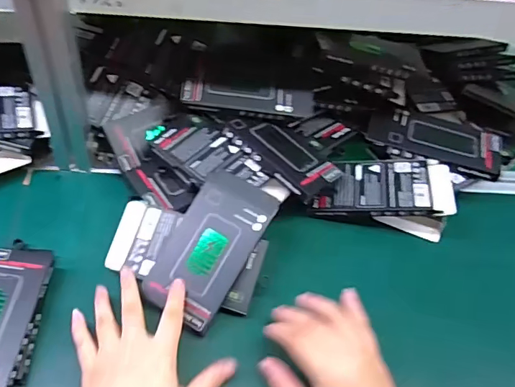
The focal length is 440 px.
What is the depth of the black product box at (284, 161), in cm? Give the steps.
Edge pixels: (232, 121), (319, 193)
Actual size ≈ 13.0 cm
Apparent size = √((319 - 232)² + (193 - 121)²) = 113 px
Depth = focal length · actual size / apparent size = 440 · 13.0 / 113 = 50.6 cm
